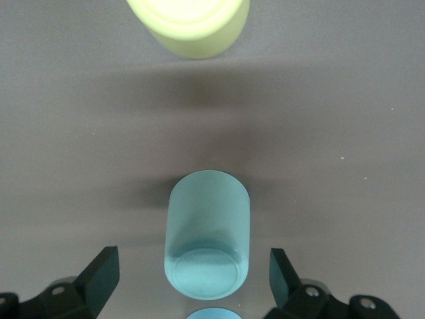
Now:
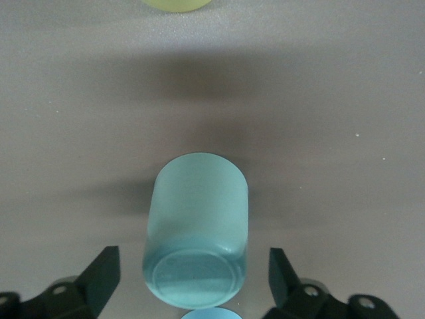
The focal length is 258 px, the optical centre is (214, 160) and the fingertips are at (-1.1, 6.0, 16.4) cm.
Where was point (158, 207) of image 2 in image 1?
[175, 215]
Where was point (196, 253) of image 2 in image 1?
[208, 252]
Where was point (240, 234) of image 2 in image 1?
[244, 238]
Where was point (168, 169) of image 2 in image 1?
[182, 183]
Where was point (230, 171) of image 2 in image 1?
[235, 187]
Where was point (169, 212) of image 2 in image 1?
[184, 220]
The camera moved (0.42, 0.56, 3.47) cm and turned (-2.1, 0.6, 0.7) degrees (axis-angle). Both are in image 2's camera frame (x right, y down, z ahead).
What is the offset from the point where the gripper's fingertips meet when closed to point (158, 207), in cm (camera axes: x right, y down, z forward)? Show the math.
In image 1: (175, 215)
Lens distortion: small
Without the rotation = (175, 215) rotated by (2.1, -0.6, -0.7) degrees = (173, 206)
Parallax in x = 173 - 158 = 15 px
Pixels from centre = 173 - 214 = -41 px
Depth = (focal length · move right - pixels from centre · move ahead) / parallax = (258 · 0.42 - (-41) · 3.47) / 15 = (108.36 - (-142.27)) / 15 = 250.63 / 15 = 16.7 cm
Right of the camera = (x - centre x) · depth / focal length = (158 - 214) · 16.7 / 258 = -3.6 cm
Down from the camera = (y - centre y) · depth / focal length = (207 - 160) · 16.7 / 258 = 3.0 cm
Offset = (right, down, depth) - fingertips = (-3.6, 3.0, 16.7) - (-1.1, 6.0, 16.4) = (-2.5, -3.0, 0.3) cm
Between the fingers? no
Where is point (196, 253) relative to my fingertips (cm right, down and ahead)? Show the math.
In image 1: (208, 252)
Lens distortion: small
Without the rotation = (208, 252) rotated by (2.1, -0.6, -0.7) degrees = (206, 242)
Parallax in y = 242 - 253 = -11 px
Pixels from centre = 242 - 160 = 82 px
Depth = (focal length · move down - pixels from centre · move ahead) / parallax = (258 · 0.56 - 82 · 3.47) / (-11) = (144.48 - 284.54) / (-11) = -140.06 / (-11) = 12.7 cm
Right of the camera = (x - centre x) · depth / focal length = (196 - 214) · 12.7 / 258 = -0.9 cm
Down from the camera = (y - centre y) · depth / focal length = (253 - 160) · 12.7 / 258 = 4.6 cm
Offset = (right, down, depth) - fingertips = (-0.9, 4.6, 12.7) - (-1.1, 6.0, 16.4) = (0.2, -1.4, -3.7) cm
Between the fingers? maybe
